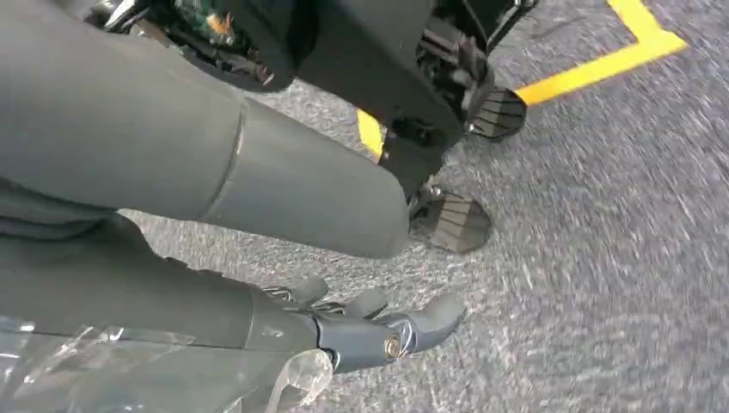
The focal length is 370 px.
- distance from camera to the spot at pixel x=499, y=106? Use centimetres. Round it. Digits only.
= 67
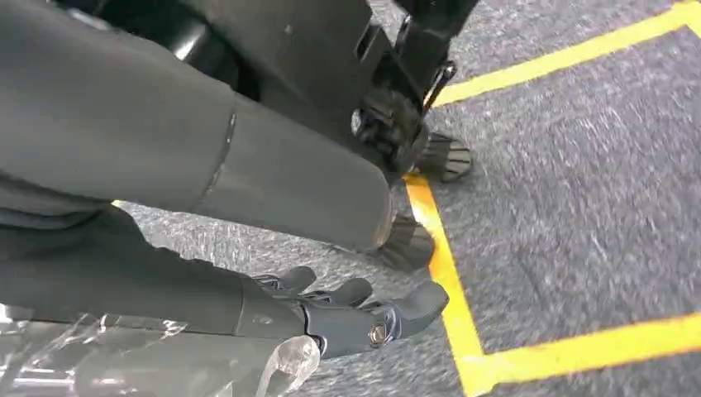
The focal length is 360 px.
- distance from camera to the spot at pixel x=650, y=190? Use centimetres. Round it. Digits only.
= 63
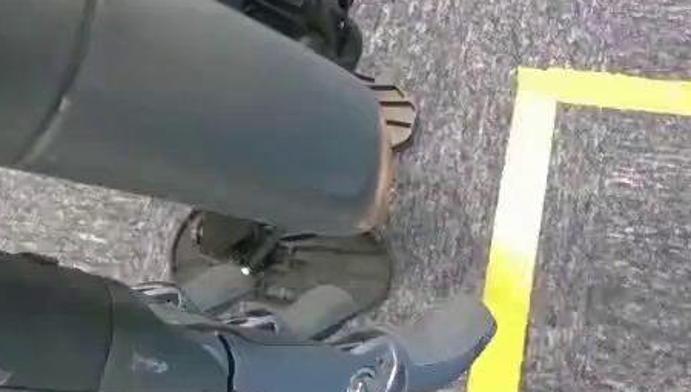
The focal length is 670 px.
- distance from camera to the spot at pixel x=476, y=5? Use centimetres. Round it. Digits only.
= 82
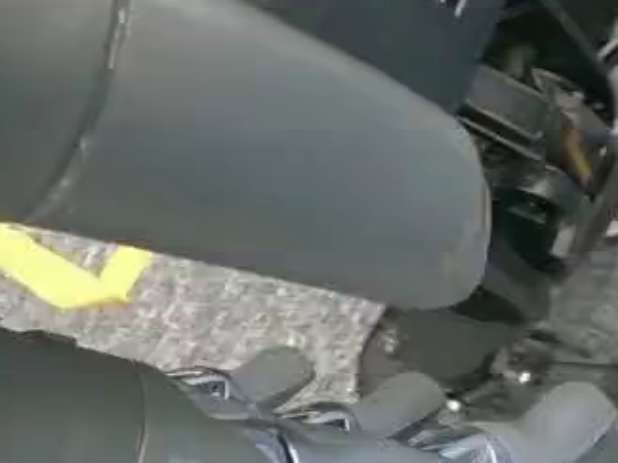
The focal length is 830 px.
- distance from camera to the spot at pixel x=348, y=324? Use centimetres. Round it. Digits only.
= 75
